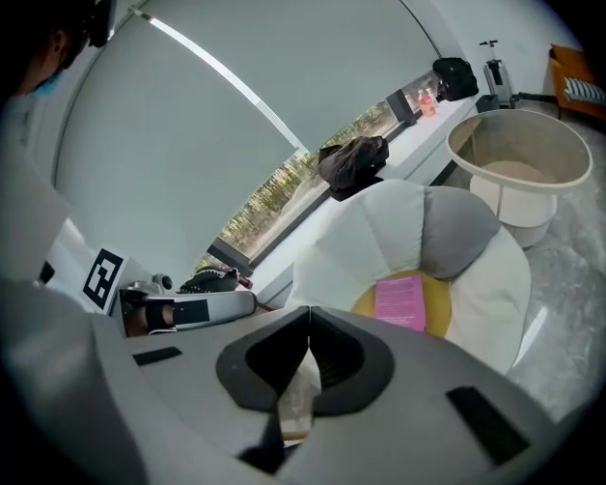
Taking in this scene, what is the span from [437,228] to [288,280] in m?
0.745

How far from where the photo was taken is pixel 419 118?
0.703 metres

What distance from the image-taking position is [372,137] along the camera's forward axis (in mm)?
636

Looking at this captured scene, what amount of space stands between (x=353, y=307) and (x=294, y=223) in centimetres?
64.0

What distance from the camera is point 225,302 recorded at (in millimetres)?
121

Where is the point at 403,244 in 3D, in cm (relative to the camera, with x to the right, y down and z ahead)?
(36.5, 1.2, 46.4)

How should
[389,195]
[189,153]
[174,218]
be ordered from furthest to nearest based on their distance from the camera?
[174,218], [189,153], [389,195]

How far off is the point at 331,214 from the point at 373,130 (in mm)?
855

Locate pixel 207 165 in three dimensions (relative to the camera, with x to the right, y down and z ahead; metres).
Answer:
(-0.501, -0.393, 0.635)

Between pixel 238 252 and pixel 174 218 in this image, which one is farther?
pixel 238 252

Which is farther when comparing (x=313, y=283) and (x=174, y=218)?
(x=174, y=218)

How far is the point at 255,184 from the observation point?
2.409 feet

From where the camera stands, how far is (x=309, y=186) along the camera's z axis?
1001 mm

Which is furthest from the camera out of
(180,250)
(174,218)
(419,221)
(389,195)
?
(180,250)

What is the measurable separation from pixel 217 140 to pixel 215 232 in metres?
0.514

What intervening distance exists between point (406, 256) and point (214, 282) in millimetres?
854

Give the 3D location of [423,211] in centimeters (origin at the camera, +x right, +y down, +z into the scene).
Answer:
(41.0, -10.4, 40.4)

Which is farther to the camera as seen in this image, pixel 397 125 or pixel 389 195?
pixel 397 125

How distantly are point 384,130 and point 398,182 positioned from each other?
785 millimetres

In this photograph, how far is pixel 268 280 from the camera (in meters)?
0.833

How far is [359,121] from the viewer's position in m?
0.793

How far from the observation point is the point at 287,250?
2.953 feet

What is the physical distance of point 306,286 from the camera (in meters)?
0.625
